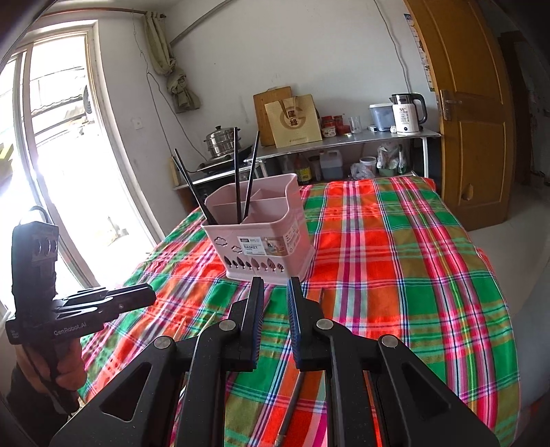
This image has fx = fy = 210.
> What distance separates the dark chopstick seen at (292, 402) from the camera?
16.0 centimeters
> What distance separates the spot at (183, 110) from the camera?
151.7 centimeters
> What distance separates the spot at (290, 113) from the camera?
119.4 centimeters
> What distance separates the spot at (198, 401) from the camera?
4.1 centimeters
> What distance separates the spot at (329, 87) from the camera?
124.3 centimeters
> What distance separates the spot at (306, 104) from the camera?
113.9 centimeters
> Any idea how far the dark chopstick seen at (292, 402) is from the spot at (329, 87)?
167.1 centimeters
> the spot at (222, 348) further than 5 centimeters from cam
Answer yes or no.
yes
